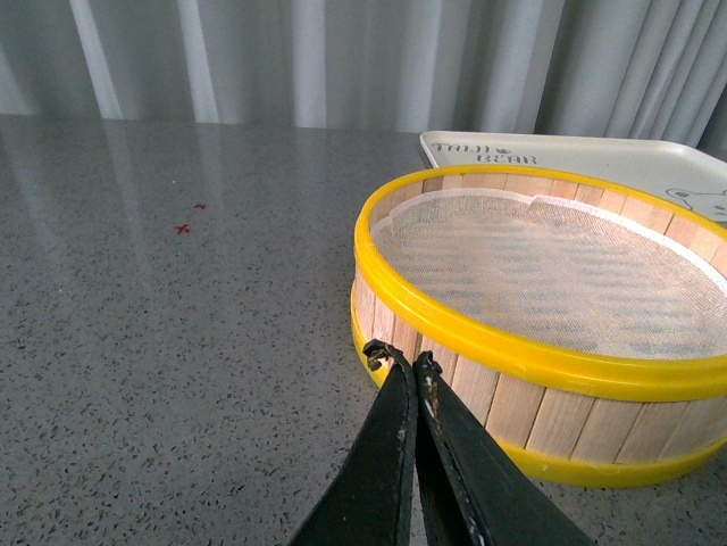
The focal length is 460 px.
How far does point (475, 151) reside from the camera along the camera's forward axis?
0.611m

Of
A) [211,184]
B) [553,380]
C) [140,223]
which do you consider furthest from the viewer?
[211,184]

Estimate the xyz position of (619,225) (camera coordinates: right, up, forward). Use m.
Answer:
(0.185, 0.039, 0.324)

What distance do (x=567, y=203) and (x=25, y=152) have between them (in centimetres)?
58.9

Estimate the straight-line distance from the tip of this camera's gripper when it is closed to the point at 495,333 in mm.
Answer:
84

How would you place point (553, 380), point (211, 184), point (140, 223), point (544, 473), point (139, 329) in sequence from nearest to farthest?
point (553, 380) < point (544, 473) < point (139, 329) < point (140, 223) < point (211, 184)

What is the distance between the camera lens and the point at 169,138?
602mm

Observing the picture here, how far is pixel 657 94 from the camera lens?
64.0cm

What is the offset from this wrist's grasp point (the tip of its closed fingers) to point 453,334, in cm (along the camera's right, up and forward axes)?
(2.8, -0.1, 8.0)

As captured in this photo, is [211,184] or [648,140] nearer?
[211,184]

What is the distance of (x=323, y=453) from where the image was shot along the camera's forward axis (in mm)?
203

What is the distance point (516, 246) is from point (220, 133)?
0.471 metres

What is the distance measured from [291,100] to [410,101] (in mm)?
175

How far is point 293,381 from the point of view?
0.239m

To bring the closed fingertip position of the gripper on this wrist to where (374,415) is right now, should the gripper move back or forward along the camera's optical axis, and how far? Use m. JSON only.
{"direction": "back", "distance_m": 0.023}

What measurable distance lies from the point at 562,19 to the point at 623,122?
17.6 centimetres

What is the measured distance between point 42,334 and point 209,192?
224 mm

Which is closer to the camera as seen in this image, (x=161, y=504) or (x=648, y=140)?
(x=161, y=504)

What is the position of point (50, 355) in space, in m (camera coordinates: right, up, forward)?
(-0.172, -0.042, 0.247)

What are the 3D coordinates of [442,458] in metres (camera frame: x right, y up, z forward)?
(0.013, -0.029, 0.073)

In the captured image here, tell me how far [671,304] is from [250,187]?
0.375 meters

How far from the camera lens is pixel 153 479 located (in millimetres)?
188

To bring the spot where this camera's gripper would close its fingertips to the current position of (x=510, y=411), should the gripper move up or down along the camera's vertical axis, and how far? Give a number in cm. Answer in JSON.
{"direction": "down", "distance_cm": 3.2}

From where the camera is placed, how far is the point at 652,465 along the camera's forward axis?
0.620 ft

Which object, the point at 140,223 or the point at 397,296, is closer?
the point at 397,296

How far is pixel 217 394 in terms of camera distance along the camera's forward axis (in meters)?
0.229

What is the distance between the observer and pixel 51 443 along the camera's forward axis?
0.658ft
